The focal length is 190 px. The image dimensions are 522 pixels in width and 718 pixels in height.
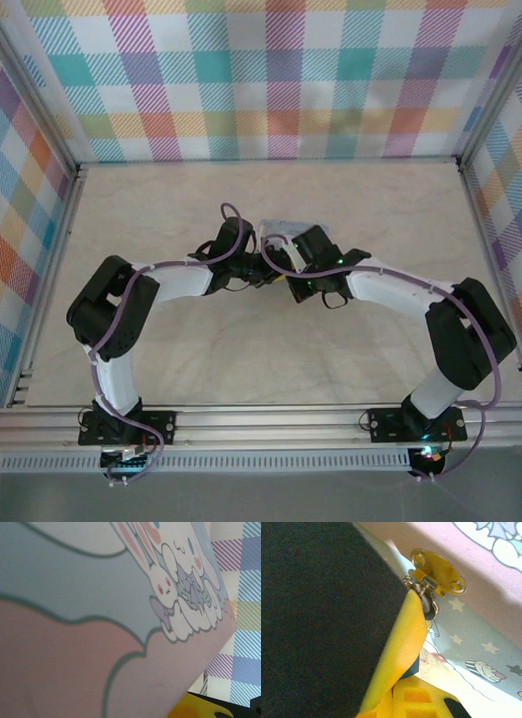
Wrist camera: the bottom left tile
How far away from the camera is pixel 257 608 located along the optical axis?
532 millimetres

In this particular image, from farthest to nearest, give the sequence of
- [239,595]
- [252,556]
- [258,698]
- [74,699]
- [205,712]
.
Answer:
[239,595] → [252,556] → [258,698] → [205,712] → [74,699]

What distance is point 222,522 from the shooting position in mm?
536

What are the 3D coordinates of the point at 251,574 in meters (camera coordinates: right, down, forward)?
(0.344, -0.128, 0.523)

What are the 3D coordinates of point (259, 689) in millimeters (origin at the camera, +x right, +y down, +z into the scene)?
(403, 217, 571)

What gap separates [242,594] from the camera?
0.544 meters

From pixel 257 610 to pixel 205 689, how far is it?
30.6 cm

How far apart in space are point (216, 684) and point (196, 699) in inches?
26.03

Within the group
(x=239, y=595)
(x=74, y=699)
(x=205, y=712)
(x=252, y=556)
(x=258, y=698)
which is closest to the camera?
(x=74, y=699)

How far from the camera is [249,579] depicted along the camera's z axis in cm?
52.7

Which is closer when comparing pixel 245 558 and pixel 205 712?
pixel 205 712

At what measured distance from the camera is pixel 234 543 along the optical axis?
1.740 feet

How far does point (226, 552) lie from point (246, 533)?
6.6cm

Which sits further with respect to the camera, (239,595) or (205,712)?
(239,595)

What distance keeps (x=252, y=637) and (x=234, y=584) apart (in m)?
0.167

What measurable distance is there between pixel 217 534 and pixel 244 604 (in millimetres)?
222

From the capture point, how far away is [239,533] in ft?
1.703

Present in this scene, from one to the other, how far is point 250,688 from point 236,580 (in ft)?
1.121

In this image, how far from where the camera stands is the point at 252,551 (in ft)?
1.676

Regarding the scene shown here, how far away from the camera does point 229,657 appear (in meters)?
0.601

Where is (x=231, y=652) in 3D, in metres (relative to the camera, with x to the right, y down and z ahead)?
(0.324, 0.106, 0.595)

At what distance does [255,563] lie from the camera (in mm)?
513

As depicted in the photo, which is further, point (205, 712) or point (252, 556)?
point (252, 556)
